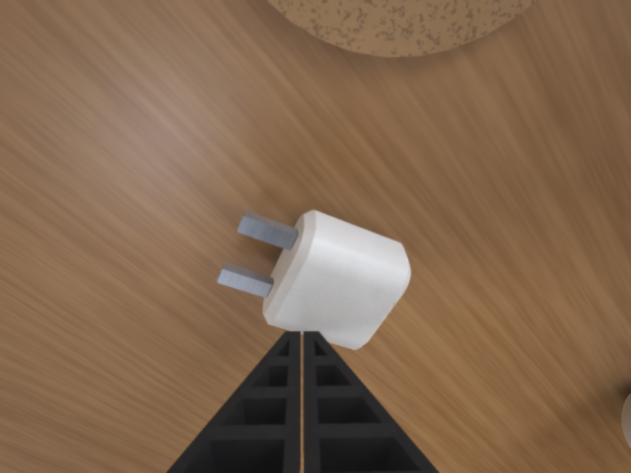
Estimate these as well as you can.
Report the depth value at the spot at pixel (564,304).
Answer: about 165 millimeters
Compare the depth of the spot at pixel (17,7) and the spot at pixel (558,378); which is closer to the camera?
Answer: the spot at pixel (17,7)
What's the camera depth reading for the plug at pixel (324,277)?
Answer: about 122 millimeters
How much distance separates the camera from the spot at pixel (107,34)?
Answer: about 107 millimeters
